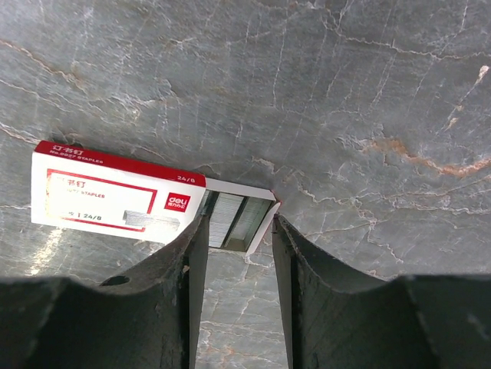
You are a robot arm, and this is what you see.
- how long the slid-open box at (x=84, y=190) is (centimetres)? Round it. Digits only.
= 11
